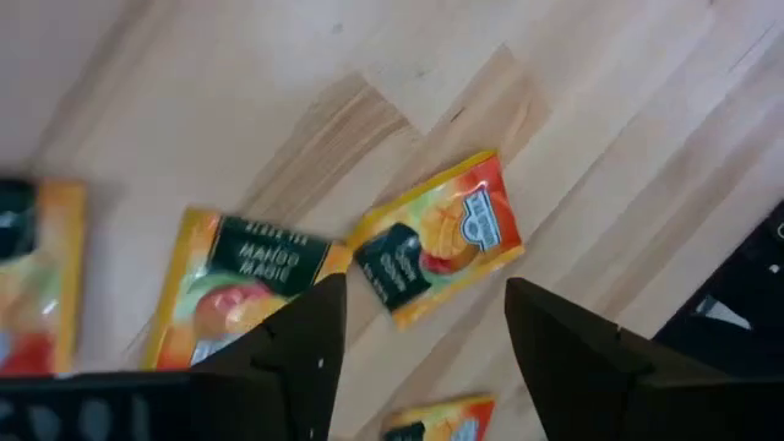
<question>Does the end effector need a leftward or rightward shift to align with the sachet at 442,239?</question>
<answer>right</answer>
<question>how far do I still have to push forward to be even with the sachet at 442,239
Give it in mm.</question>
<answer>77</answer>
